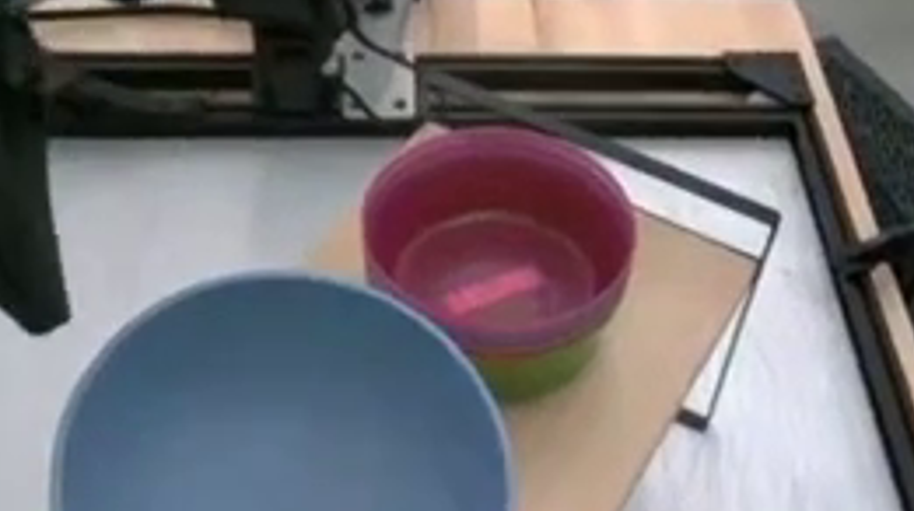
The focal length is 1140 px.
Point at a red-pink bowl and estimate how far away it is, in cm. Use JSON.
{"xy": [499, 211], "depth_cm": 54.9}
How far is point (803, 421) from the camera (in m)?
0.749
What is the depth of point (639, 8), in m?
0.982
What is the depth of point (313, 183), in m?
0.802
